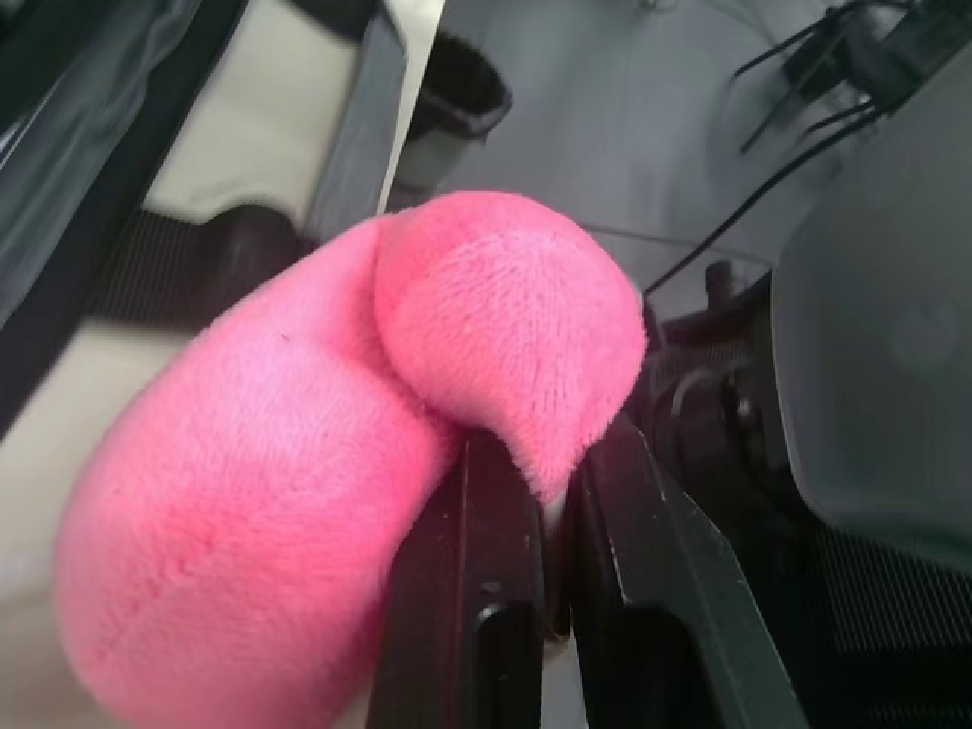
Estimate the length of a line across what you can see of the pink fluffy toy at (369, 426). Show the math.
Physical span ≈ 8.0 cm
Endpoints: (97, 696), (575, 224)
Apparent span = √((575 - 97)² + (696 - 224)²) = 672 px
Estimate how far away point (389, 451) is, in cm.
7.2
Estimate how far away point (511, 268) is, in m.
0.071
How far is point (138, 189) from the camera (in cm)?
13.7
